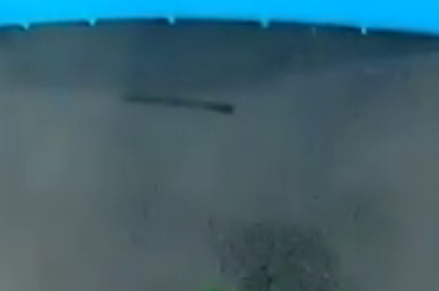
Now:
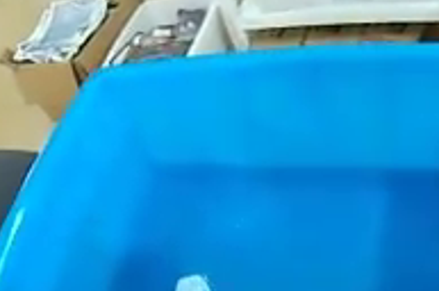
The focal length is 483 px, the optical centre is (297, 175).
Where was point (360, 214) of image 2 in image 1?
out of view
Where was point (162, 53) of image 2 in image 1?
out of view
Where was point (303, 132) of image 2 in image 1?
out of view
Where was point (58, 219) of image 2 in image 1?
out of view
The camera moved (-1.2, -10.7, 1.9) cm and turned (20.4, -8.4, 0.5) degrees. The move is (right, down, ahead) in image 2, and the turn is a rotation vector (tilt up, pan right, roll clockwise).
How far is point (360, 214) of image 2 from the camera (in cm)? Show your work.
Match in image 1: out of view, so can't triangulate
Estimated depth ≈ 21.6 cm
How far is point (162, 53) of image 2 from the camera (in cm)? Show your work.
Match in image 1: out of view, so can't triangulate
Estimated depth ≈ 137.7 cm
